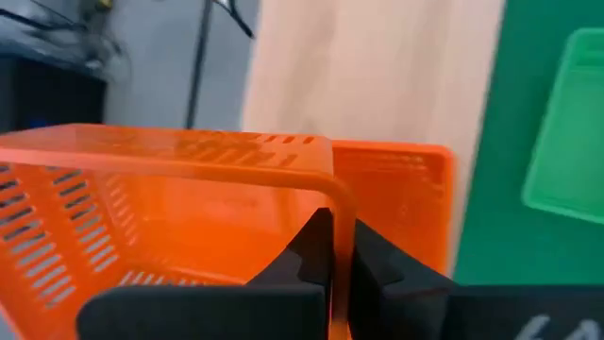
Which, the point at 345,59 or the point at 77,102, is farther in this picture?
the point at 77,102

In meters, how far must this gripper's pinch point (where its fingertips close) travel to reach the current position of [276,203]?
0.058

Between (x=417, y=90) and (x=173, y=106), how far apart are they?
165.8cm

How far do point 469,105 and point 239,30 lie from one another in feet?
4.865

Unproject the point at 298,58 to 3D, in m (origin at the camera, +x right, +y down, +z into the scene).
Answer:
(-0.005, -0.099, 0.262)

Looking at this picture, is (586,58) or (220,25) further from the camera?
(220,25)

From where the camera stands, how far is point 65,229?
0.543ft

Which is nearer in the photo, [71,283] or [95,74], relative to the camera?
[71,283]

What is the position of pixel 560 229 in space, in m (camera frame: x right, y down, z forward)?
(0.250, 0.055, 0.295)

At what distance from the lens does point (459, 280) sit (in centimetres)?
33.1

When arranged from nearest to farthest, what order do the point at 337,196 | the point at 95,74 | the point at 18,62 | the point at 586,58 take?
the point at 337,196, the point at 586,58, the point at 18,62, the point at 95,74

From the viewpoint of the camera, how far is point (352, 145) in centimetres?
18.7

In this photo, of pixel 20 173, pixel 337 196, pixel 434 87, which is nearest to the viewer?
pixel 337 196

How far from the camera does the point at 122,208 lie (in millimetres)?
186

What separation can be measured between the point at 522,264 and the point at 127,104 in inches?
80.04

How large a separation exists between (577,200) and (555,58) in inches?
5.67

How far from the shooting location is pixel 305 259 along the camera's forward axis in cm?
6.8

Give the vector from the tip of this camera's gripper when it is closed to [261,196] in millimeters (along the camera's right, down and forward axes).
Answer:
(-33, -7, 52)

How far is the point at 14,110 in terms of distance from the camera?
58.46 inches

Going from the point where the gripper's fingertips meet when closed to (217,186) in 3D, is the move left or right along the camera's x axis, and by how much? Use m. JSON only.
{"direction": "left", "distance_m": 0.058}

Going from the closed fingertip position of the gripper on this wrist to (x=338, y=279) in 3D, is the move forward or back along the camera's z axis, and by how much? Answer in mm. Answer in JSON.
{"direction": "back", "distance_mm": 28}

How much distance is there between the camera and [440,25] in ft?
0.703

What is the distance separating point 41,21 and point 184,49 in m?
1.064

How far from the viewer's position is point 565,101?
0.300 metres

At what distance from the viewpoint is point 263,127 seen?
27.4 centimetres

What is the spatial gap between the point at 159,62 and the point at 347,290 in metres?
1.941

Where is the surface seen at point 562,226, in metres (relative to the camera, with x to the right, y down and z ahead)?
(0.251, 0.052, 0.294)
